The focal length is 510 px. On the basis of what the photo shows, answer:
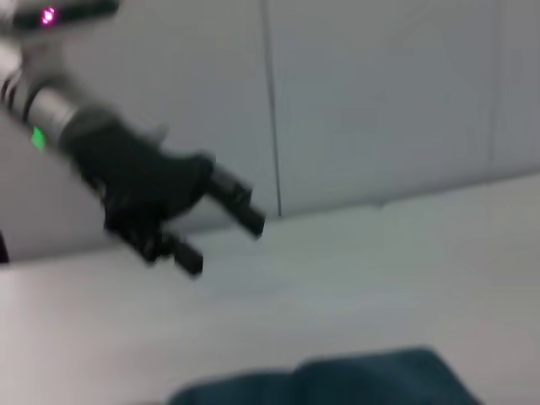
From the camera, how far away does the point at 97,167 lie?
16.37 inches

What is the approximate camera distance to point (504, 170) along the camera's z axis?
896 millimetres

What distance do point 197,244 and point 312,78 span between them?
0.965 feet

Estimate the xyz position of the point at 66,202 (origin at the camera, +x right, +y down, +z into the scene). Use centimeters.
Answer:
(-29.1, -0.3, 71.6)

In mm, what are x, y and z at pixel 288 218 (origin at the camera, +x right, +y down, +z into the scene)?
(20, 22, 784)

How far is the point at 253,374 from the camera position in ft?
1.408

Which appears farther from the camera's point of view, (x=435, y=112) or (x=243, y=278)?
(x=435, y=112)

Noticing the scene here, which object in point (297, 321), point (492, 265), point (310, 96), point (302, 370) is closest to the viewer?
point (302, 370)

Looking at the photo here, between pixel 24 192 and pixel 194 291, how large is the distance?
29.2cm

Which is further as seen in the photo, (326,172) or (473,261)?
(326,172)

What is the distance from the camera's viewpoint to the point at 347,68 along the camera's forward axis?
763 millimetres

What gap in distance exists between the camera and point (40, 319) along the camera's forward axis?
1.819 feet

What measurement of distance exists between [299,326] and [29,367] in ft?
0.832

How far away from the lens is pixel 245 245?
0.699 metres

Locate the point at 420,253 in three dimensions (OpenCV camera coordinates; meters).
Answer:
(0.182, 0.061, 0.643)

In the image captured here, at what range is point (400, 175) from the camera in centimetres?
84.4

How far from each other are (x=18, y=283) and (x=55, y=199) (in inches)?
4.99

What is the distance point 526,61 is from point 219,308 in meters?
0.650

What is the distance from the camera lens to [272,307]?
543 millimetres

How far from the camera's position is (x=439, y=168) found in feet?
2.819

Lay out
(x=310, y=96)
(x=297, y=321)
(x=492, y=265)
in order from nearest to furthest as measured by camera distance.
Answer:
(x=297, y=321), (x=492, y=265), (x=310, y=96)

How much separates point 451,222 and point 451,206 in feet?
0.209
